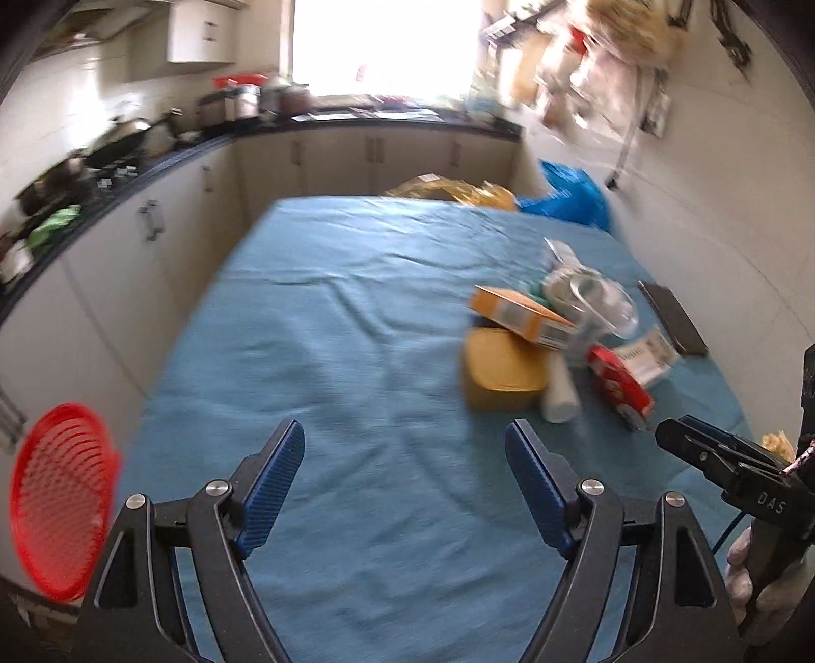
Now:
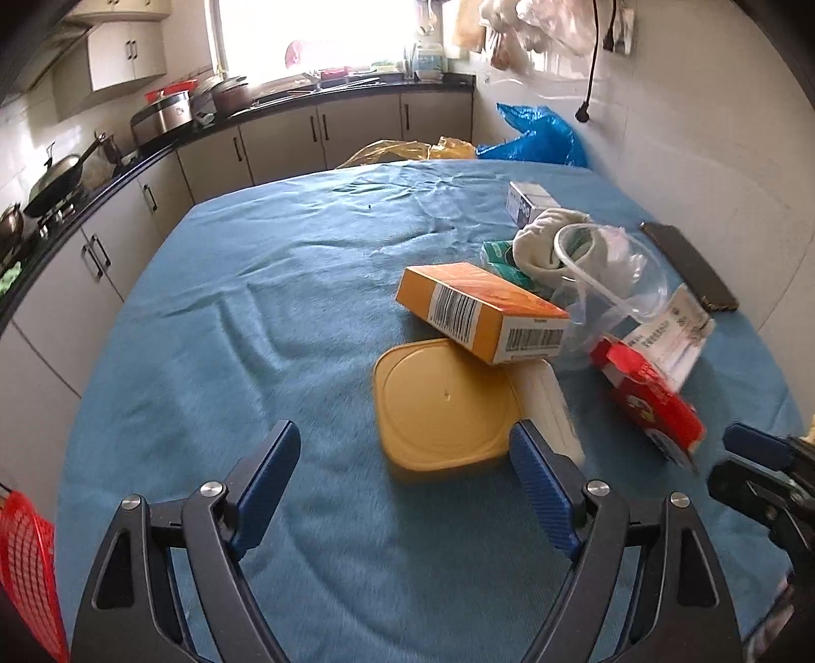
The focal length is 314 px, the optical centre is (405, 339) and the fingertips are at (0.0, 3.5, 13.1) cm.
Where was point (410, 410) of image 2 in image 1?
[488, 361]
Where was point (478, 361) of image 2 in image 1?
[525, 341]
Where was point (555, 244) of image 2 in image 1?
[571, 287]
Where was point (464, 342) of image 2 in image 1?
[517, 331]
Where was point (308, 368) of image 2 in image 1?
[410, 337]
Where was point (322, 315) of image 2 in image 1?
[417, 307]
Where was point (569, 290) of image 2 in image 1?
[576, 315]
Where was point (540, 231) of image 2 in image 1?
[565, 279]
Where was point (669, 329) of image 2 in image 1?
[642, 354]
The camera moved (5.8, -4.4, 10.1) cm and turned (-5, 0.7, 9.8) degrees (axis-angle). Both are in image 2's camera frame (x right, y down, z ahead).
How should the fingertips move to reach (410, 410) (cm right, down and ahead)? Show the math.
Match in image 1: (488, 361)
Lens distortion: small
With the camera's turn undone = (488, 361) rotated by (5, -0.7, -9.8) degrees = (484, 320)
Shift in y = 320 - 410 = -90 px
Pixels from centre = 320 - 339 = -19 px
Depth = (focal length * move down - pixels from centre * move ahead) / shift = (314 * (-4.4) - (-19) * 10.1) / (-90) = (-1381.6 - (-191.9)) / (-90) = -1189.7 / (-90) = 13.2 cm
Right of the camera = (x - centre x) * depth / focal length = (410 - 405) * 13.2 / 314 = 0.2 cm
Down from the camera = (y - centre y) * depth / focal length = (410 - 339) * 13.2 / 314 = 3.0 cm
Offset = (right, down, depth) - fingertips = (0.2, 3.0, 13.2) - (0.0, 3.5, 13.1) = (0.2, -0.5, 0.1) cm
If I closed now, would that point be between the fingertips? yes
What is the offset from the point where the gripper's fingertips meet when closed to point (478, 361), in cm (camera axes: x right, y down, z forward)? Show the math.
Match in image 1: (525, 341)
Lens distortion: small
With the camera's turn undone = (525, 341) rotated by (5, -0.7, -9.8) degrees = (518, 294)
Shift in y = 294 - 361 = -67 px
Pixels from centre = 294 - 339 = -45 px
Depth = (focal length * move down - pixels from centre * move ahead) / shift = (314 * (-4.4) - (-45) * 10.1) / (-67) = (-1381.6 - (-454.5)) / (-67) = -927.1 / (-67) = 13.8 cm
Right of the camera = (x - centre x) * depth / focal length = (478 - 405) * 13.8 / 314 = 3.2 cm
Down from the camera = (y - centre y) * depth / focal length = (361 - 339) * 13.8 / 314 = 1.0 cm
Offset = (right, down, depth) - fingertips = (3.2, 1.0, 13.8) - (0.0, 3.5, 13.1) = (3.2, -2.5, 0.7) cm
If I closed now, would that point be between the fingertips? no
